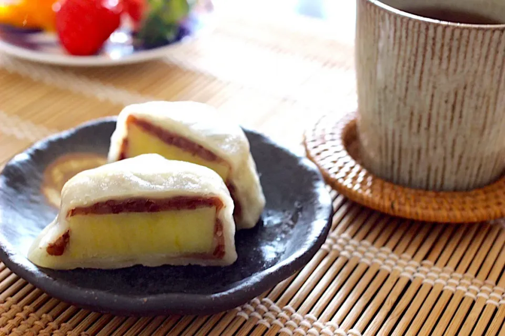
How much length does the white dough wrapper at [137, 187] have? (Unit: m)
about 0.070 metres

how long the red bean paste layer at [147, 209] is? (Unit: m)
about 0.055 metres

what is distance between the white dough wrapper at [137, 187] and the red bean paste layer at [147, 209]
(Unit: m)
about 0.009 metres

